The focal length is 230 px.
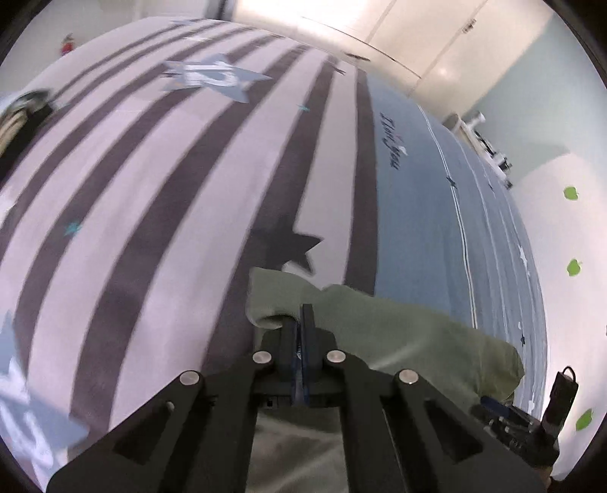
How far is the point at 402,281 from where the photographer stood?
0.219 m

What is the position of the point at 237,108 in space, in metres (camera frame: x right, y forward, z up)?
(-0.074, 0.220, 0.168)

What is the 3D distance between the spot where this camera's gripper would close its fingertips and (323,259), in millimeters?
70

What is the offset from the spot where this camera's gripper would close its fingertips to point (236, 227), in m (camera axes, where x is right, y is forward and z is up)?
(-0.049, 0.037, 0.056)

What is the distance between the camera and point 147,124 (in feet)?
0.537

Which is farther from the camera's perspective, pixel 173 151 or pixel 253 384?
pixel 173 151

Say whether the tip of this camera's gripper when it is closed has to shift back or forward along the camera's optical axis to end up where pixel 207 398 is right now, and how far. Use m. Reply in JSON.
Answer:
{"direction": "back", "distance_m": 0.073}

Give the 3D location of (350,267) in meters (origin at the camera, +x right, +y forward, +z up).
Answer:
(0.041, 0.198, -0.010)

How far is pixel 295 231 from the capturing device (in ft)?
0.618

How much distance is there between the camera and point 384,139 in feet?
1.080

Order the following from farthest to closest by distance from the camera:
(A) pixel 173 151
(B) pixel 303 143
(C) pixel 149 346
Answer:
(B) pixel 303 143 > (A) pixel 173 151 > (C) pixel 149 346

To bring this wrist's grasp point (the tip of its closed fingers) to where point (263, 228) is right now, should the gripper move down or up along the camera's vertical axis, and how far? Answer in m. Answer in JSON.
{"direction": "up", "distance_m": 0.056}

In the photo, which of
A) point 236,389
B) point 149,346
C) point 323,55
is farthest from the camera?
point 323,55

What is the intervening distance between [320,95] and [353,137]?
10.2 cm

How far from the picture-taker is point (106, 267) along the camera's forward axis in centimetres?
11.3

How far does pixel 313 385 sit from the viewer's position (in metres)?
0.068

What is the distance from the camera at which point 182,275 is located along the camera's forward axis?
0.446ft

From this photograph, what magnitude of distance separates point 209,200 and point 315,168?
118 mm

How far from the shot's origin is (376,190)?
0.261 m

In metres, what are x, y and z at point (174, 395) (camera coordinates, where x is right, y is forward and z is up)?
(-0.038, 0.053, -0.042)

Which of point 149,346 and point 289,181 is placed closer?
point 149,346

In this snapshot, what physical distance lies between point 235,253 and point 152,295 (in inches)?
2.57

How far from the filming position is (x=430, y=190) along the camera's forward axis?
33.0 cm

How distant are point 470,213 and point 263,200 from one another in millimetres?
420

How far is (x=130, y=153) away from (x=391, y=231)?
27.2 centimetres

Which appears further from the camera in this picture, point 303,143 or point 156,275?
point 303,143

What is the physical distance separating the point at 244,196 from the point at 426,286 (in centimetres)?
21.0
